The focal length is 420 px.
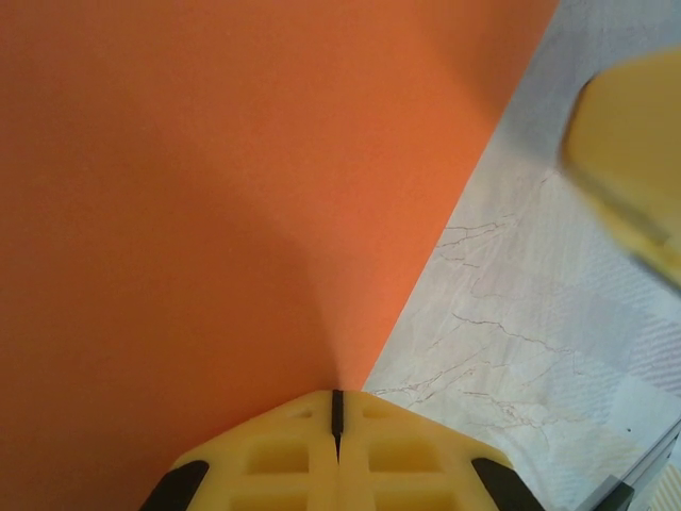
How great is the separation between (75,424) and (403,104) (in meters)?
0.08

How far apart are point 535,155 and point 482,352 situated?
6.1cm

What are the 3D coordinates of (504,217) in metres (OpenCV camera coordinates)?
(0.047, -0.011, 0.116)

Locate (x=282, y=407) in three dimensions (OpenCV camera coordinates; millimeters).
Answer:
(-10, 29, 80)

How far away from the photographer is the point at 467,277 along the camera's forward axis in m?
0.11

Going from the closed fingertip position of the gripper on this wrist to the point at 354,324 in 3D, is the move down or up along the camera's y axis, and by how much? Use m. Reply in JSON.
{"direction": "up", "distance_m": 0.021}

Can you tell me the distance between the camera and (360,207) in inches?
3.16

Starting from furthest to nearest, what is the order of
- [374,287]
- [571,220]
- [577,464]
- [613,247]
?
[577,464]
[613,247]
[571,220]
[374,287]

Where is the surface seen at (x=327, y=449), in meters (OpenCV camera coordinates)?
(-0.001, 0.030, 0.065)

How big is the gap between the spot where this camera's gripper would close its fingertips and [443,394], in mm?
45

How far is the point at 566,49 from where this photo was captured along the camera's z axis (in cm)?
11.0

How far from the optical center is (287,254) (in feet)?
0.24

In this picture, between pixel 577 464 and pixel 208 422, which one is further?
pixel 577 464

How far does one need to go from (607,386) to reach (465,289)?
187 millimetres

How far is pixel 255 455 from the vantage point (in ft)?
0.23

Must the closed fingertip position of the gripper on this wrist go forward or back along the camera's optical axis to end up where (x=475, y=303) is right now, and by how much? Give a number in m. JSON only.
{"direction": "forward", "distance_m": 0.027}

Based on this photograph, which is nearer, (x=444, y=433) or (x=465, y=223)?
(x=444, y=433)

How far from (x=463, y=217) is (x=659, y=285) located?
0.21m

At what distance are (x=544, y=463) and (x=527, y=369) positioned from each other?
0.282 ft

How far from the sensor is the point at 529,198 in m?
0.12

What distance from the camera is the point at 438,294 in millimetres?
107

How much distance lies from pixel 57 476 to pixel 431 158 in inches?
3.40

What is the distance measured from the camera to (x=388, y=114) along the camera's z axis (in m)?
0.08

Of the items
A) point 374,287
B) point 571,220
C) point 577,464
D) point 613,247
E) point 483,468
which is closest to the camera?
point 483,468

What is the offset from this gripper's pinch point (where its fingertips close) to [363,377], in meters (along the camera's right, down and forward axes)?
(0.006, -0.007, 0.006)

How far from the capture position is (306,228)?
7.4 centimetres
